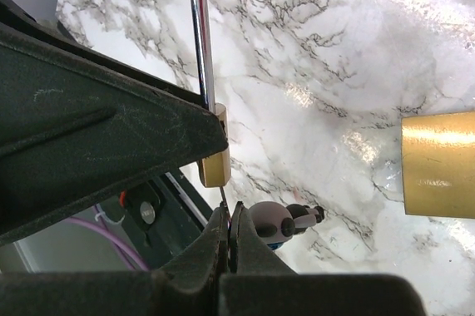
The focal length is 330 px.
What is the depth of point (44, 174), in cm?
9.7
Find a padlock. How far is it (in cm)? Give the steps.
Location: (448, 173)
Opposite edges: (456, 113), (456, 217)
Size in pixels = 217 − 113 = 104 px
Physical size ≈ 6.5 cm
Distance = focal length × physical size / size in pixels = 330 × 6.5 / 104 = 20.6 cm
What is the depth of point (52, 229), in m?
0.65
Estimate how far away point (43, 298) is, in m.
0.03
